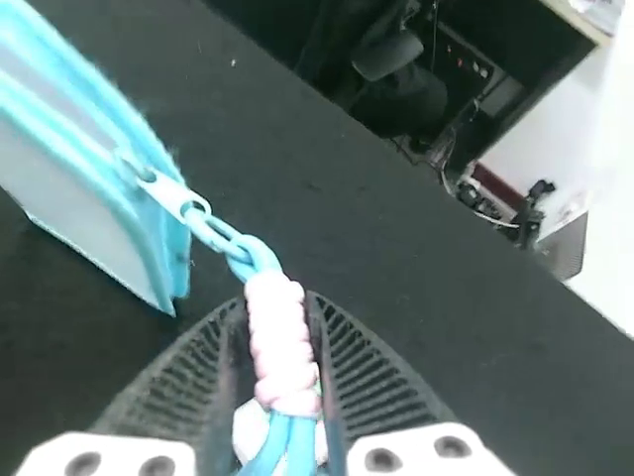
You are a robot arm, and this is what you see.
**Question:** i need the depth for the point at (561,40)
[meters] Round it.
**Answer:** 1.21 m

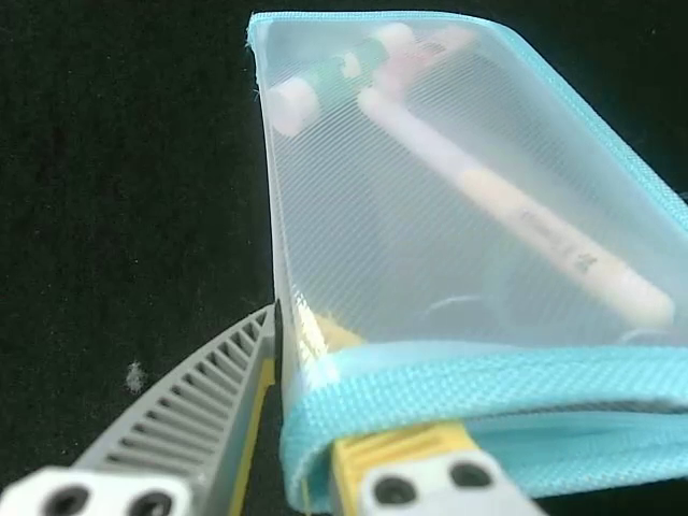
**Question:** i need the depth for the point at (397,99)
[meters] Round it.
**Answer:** 0.23 m

